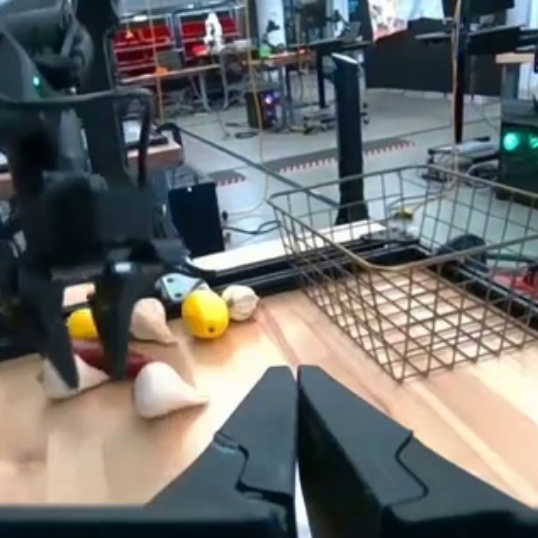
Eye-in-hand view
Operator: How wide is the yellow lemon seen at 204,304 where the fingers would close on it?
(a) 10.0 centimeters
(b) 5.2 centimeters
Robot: (b)
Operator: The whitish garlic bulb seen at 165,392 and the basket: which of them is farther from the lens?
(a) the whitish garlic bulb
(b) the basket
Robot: (b)
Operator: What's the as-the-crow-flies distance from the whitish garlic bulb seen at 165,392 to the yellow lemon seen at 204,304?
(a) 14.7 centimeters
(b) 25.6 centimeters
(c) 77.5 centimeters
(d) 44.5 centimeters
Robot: (a)
